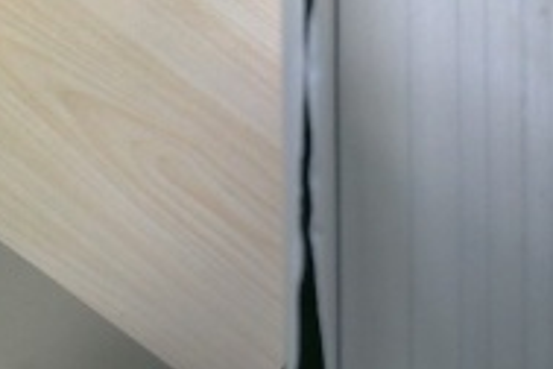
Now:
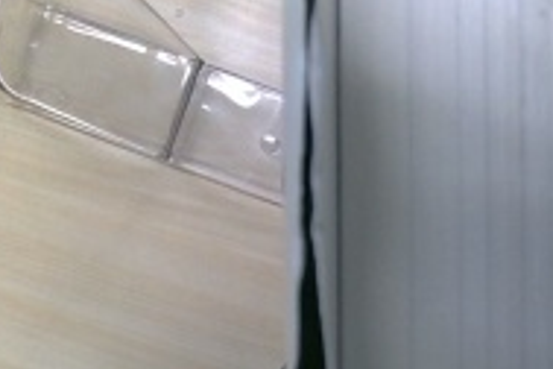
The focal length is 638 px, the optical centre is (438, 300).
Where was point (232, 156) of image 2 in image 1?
out of view
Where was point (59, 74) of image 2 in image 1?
out of view
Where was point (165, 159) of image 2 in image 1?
out of view
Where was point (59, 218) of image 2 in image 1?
out of view
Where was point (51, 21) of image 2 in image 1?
out of view
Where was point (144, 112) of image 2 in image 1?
out of view
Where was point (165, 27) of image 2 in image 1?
out of view
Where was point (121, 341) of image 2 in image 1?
[246, 48]
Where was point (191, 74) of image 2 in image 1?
out of view
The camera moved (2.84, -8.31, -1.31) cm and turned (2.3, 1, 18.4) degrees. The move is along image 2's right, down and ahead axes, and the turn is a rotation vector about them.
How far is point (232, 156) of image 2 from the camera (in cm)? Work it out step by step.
Same point in image 1: out of view, so can't triangulate
Depth by eye ≈ 27.8 cm
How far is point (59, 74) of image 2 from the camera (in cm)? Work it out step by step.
Same point in image 1: out of view, so can't triangulate
Depth by eye ≈ 27.5 cm
